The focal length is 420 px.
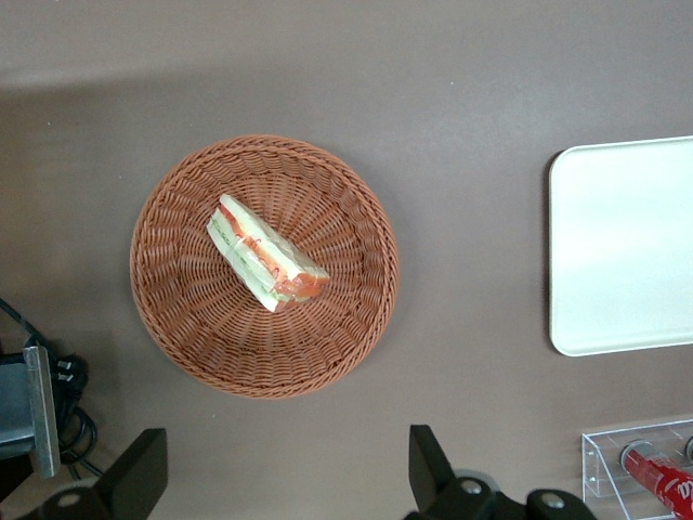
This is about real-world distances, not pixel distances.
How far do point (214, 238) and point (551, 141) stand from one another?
411 mm

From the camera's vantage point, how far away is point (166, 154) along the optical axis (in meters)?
0.48

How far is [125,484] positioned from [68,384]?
491mm

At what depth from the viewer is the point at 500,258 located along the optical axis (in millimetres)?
526

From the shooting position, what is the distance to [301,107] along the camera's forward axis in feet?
1.59

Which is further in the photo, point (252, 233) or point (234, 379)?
point (234, 379)

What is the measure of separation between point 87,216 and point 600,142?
2.041 ft

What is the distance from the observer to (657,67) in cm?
49.6

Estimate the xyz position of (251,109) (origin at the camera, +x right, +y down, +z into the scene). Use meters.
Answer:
(-0.113, -0.179, 0.482)

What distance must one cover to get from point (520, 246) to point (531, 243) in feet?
0.05

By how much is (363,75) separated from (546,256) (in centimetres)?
31.5

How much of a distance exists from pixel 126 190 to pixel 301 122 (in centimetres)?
22.0

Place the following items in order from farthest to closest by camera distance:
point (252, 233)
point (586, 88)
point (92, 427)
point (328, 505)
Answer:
1. point (328, 505)
2. point (92, 427)
3. point (586, 88)
4. point (252, 233)

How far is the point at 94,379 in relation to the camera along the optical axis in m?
0.53

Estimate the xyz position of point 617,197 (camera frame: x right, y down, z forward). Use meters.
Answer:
(0.333, -0.084, 0.517)

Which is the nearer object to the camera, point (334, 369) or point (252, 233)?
point (252, 233)

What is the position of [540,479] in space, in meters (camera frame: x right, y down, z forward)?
(0.266, 0.298, 0.581)

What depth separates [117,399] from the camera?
0.53 metres

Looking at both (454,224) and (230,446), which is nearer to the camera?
(454,224)

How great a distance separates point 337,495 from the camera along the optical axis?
571 millimetres

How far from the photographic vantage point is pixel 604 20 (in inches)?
19.06

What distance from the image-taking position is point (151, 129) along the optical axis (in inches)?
18.90

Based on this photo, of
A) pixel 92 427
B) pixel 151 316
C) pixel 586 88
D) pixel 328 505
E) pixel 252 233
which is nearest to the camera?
pixel 252 233
